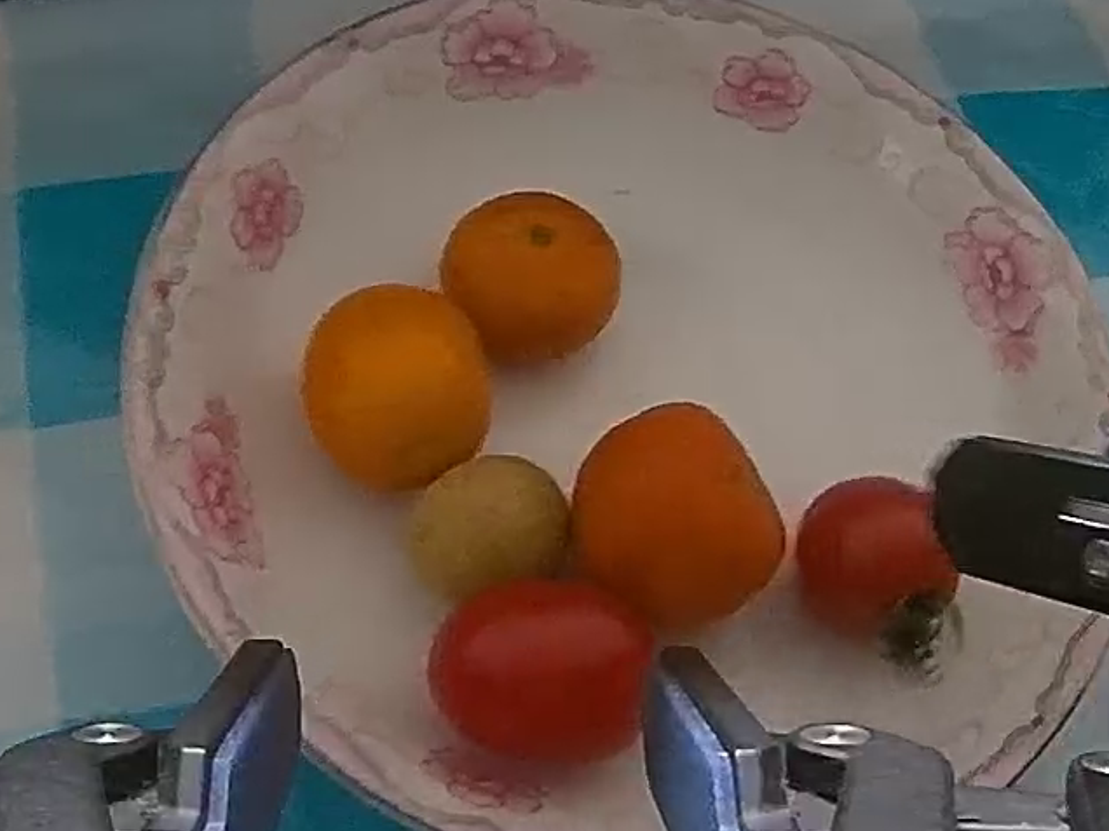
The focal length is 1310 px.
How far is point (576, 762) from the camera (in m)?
0.199
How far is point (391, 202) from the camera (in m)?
0.257
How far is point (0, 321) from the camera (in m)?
0.247
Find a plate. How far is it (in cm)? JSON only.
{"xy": [836, 272], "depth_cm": 26.5}
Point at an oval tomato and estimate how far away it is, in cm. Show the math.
Position in the image: (536, 664)
Endpoints: (520, 756), (555, 580)
Size in the image = √((555 − 520)² + (756 − 580)²) = 179 px
Real size ≈ 2.8 cm
Depth = focal length × real size ÷ size in the image = 1310 × 2.8 ÷ 179 = 20.5 cm
